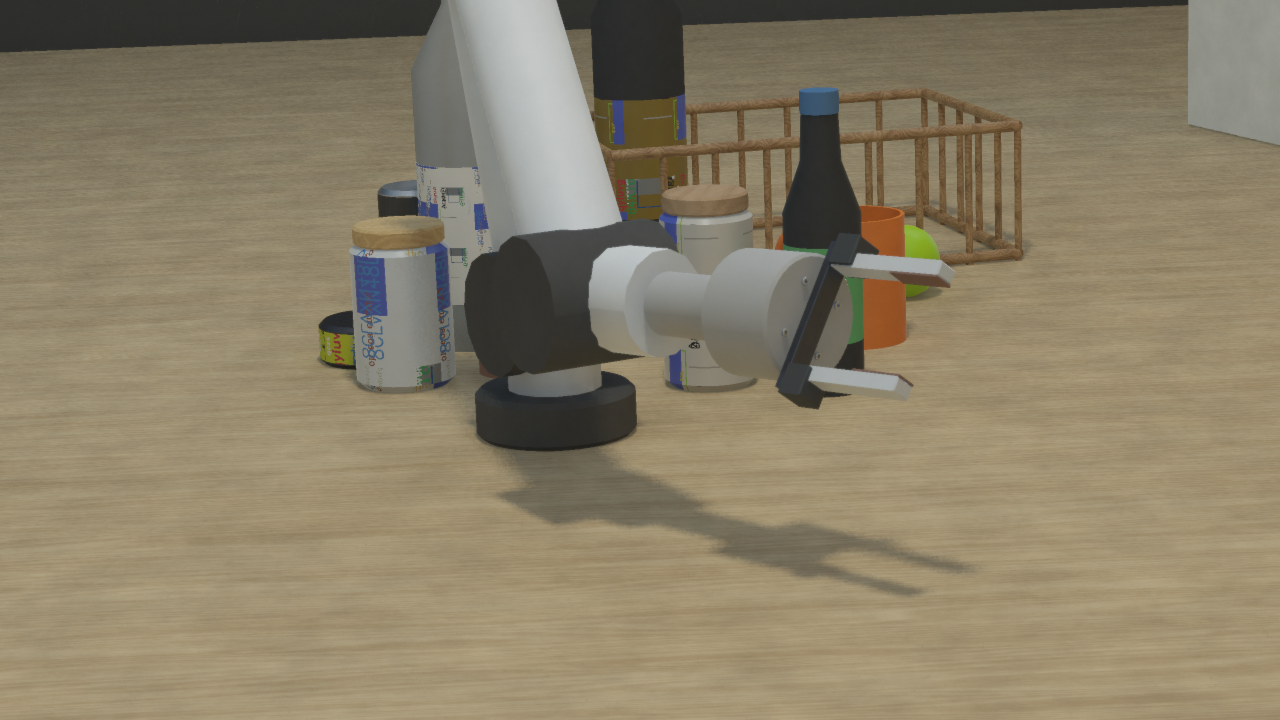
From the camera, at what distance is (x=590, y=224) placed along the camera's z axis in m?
1.832

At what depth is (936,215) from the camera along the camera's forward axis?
9.330 feet

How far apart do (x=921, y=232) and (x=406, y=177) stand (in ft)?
3.109

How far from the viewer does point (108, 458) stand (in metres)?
2.047

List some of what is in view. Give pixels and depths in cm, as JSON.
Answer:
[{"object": "jar", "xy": [402, 304], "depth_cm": 219.2}]

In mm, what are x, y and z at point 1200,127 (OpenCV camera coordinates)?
(677, -281, 3409)

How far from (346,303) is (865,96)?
0.606 m

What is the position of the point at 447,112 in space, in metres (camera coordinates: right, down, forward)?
(-0.157, -0.202, 2.304)

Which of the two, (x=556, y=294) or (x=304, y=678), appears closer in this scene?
(x=304, y=678)

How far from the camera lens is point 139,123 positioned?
12.500 feet

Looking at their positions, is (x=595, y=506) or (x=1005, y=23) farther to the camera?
(x=1005, y=23)

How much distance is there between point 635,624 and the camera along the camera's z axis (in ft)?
5.336

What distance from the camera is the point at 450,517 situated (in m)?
1.861

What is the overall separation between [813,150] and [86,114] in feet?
6.642

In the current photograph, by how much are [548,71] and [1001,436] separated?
417 millimetres

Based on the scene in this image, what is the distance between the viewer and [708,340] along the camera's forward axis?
1708 mm

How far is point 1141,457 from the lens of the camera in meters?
1.941

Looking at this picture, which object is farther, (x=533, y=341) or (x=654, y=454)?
(x=654, y=454)
